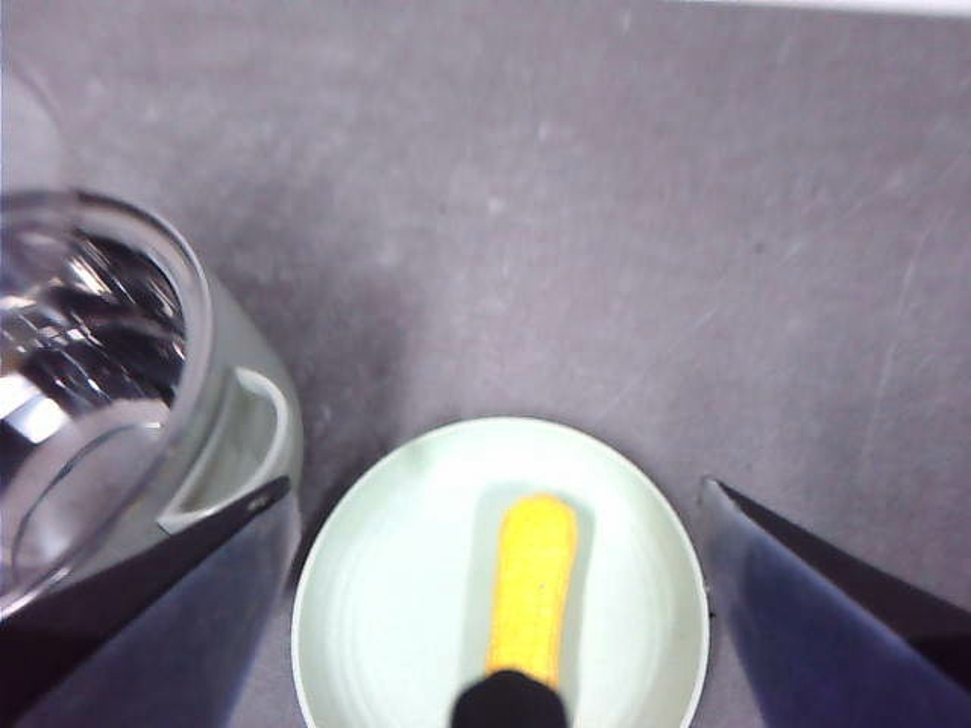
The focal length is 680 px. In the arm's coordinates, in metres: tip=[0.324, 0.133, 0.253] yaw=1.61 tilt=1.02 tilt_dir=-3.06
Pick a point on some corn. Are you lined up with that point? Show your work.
Corn: pixel (537, 539)
Going straight down, the gripper lands at: (522, 707)
Gap right in the image ≈ 0.010 m
Gap up in the image ≈ 0.071 m
Image right, in the arm's axes = (cos(yaw), sin(yaw)) = (cos(1.61), sin(1.61)) = (-0.039, 0.999)
Image up, in the arm's axes = (-sin(yaw), cos(yaw)) = (-0.999, -0.039)
Move = gap right × image right + gap up × image up = 0.010 × (-0.039, 0.999) + 0.071 × (-0.999, -0.039) = (-0.071, 0.007) m
Target = tip + move = (0.324, 0.133) + (-0.071, 0.007) = (0.253, 0.140) m
Distance to move = √((-0.071)² + 0.007²) = 0.071 m
Lined up (within 0.02 m)? 0.071 ≥ 0.02, so no
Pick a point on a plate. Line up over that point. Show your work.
Plate: pixel (392, 607)
Going straight down, the gripper lands at: (522, 707)
Gap right in the image ≈ -0.067 m
Gap up in the image ≈ 0.053 m
Image right, in the arm's axes = (cos(yaw), sin(yaw)) = (cos(1.61), sin(1.61)) = (-0.039, 0.999)
Image up, in the arm's axes = (-sin(yaw), cos(yaw)) = (-0.999, -0.039)
Move = gap right × image right + gap up × image up = -0.067 × (-0.039, 0.999) + 0.053 × (-0.999, -0.039) = (-0.050, -0.069) m
Target = tip + move = (0.324, 0.133) + (-0.050, -0.069) = (0.274, 0.064) m
Distance to move = √((-0.050)² + (-0.069)²) = 0.085 m
Lined up before the move (within 0.02 m)? 0.085 ≥ 0.02, so no
